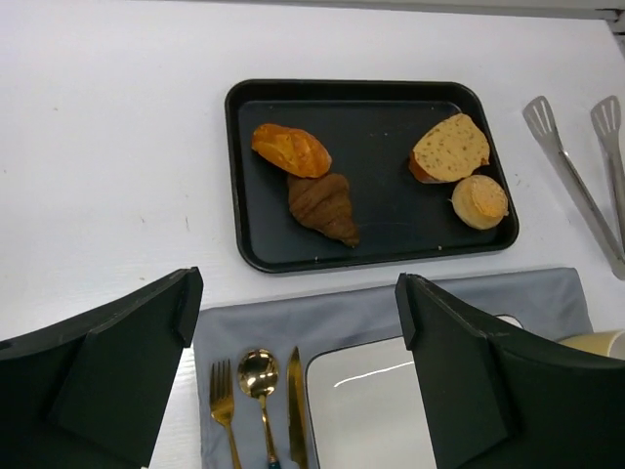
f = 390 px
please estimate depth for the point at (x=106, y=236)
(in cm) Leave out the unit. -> 38.7
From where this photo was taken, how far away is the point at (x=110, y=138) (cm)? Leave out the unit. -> 42.1
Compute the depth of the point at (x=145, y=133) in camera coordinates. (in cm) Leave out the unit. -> 43.1
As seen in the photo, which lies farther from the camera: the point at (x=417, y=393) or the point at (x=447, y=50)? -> point at (x=447, y=50)
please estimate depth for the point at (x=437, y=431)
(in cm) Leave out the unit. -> 10.9
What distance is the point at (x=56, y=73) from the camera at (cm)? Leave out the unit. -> 43.3
